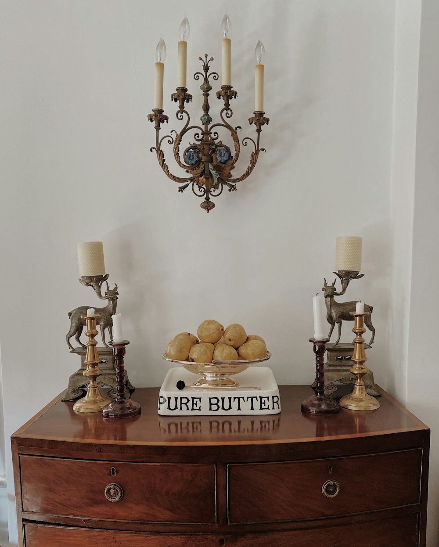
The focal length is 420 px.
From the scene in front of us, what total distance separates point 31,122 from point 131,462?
122 centimetres

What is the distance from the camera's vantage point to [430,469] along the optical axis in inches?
56.2

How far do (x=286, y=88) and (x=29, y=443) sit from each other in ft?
4.65

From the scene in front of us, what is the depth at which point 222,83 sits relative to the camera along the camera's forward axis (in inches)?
56.2

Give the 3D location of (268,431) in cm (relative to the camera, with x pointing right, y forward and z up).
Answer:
(13, 116, -43)

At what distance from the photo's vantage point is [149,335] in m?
1.59

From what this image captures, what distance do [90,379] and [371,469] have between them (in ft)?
2.80

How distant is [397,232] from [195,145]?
2.55 feet

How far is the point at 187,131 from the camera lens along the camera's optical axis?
1.53 metres

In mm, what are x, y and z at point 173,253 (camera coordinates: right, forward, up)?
(-170, 1569, 74)

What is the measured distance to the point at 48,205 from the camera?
5.12 ft

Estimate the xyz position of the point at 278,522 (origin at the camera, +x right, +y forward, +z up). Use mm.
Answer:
(155, 1115, -657)

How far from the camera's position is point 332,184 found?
1556 mm

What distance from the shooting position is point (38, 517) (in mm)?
1159

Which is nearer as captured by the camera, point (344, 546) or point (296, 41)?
point (344, 546)

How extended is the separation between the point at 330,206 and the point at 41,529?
1.37m

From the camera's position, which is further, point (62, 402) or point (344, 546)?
point (62, 402)

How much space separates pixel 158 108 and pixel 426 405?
1.34 meters

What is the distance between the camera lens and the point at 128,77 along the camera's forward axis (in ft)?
5.01

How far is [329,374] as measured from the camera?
142 cm

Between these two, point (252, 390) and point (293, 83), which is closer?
point (252, 390)
